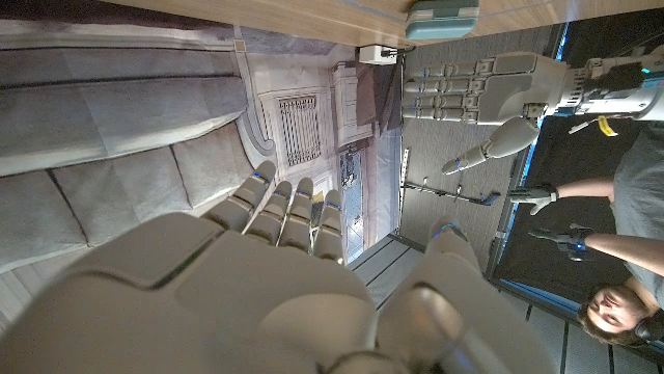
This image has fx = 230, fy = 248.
How far are the spot at pixel <470, 45> and the spot at pixel <560, 176> from each other?
A: 330 centimetres
B: 616 centimetres
C: 177 centimetres
D: 95 centimetres
=> D
I want to know how far the spot at pixel <470, 45> is from the camera.
A: 88 centimetres
B: 143 centimetres
=> B
Of the spot at pixel <339, 97> and the spot at pixel <555, 319>, which sits deeper in the scene?
A: the spot at pixel <339, 97>
B: the spot at pixel <555, 319>
=> B
Report the depth value at the spot at pixel <443, 209>.
A: 197 centimetres
B: 123 centimetres
=> A
What is the distance between the spot at pixel <443, 209> and the spot at pixel <429, 79>, measured point to point?
A: 258 centimetres
B: 129 centimetres
C: 183 centimetres
D: 91 centimetres
=> C
